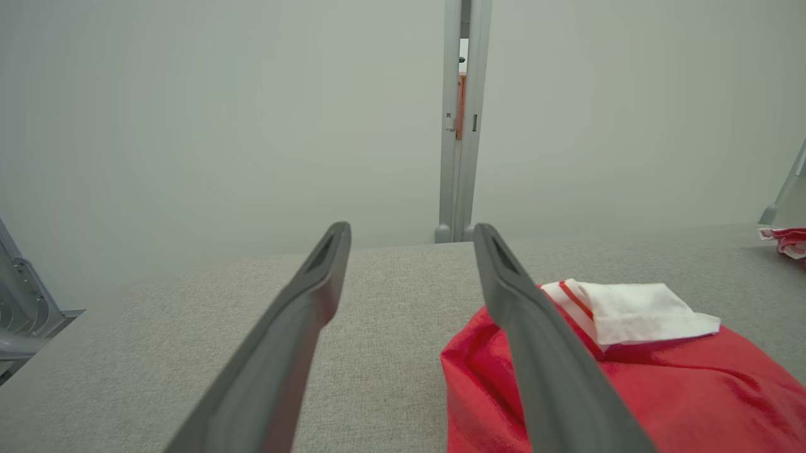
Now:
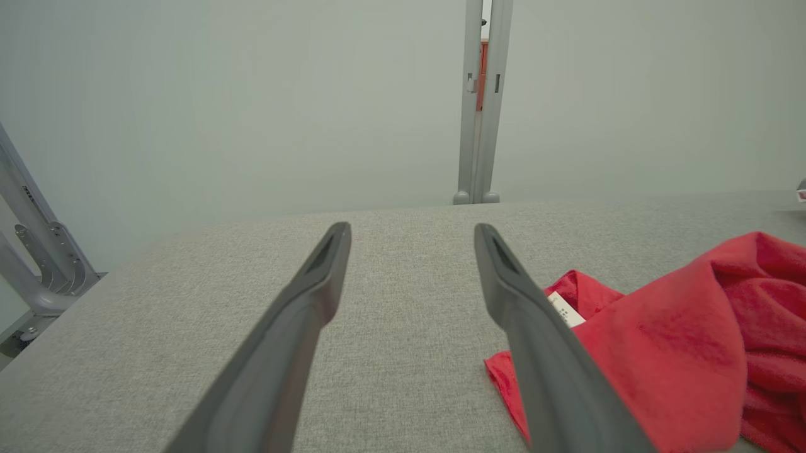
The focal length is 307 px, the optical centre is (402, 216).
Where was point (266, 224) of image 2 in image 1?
[242, 267]
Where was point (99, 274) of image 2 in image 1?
[65, 313]
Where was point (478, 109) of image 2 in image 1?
[457, 146]
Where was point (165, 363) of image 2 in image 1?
[128, 431]
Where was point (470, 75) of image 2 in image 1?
[448, 115]
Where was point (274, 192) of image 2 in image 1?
[253, 226]
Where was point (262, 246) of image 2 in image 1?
[237, 294]
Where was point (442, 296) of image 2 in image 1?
[422, 349]
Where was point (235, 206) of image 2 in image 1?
[211, 240]
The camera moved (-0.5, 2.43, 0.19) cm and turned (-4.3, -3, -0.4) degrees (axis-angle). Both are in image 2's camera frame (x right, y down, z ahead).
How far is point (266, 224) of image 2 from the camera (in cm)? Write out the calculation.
Same point in image 1: (242, 267)
Lens distortion: small
With the camera's turn undone = (242, 267) rotated by (4.3, 3, 0.4) degrees = (263, 242)
Disparity in y = 242 − 224 = 18 px
Pixels from centre = 242 − 216 = 26 px
Depth = (focal length × move down − pixels from centre × move ahead) ÷ disparity = (307 × 2.43 − 26 × 0.19) ÷ 18 = (746.01 − 4.94) ÷ 18 = 741.07 ÷ 18 = 41.2 cm
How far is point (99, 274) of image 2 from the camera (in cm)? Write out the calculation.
Same point in image 1: (65, 313)
Lens distortion: too large to triangulate
Depth by eye ≈ 79.0 cm
